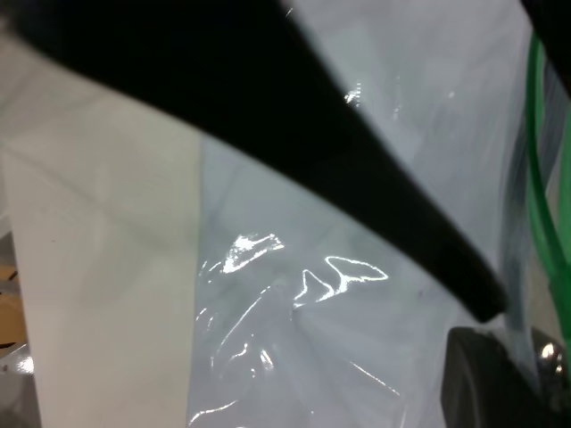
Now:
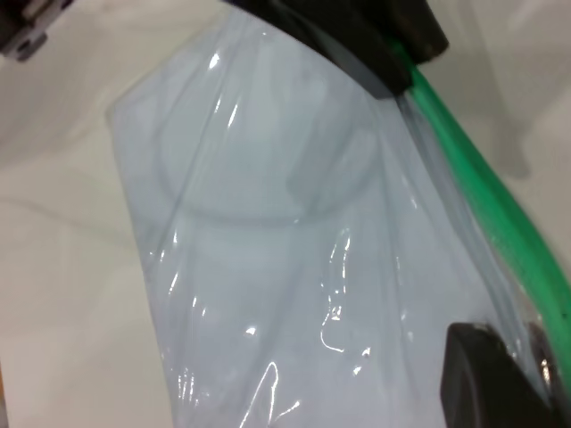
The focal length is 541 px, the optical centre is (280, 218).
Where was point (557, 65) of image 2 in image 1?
out of view
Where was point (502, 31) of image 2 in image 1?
out of view
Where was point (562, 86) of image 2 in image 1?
out of view
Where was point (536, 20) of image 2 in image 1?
out of view
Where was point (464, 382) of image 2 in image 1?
on the gripper
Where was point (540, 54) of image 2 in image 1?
out of view
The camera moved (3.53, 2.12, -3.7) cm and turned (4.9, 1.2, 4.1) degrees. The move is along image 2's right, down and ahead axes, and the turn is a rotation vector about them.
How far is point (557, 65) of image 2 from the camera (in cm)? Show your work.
Match in image 1: out of view, so can't triangulate
Depth: about 22.6 cm
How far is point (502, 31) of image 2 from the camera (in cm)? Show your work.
Match in image 1: out of view, so can't triangulate
Depth: about 24.1 cm
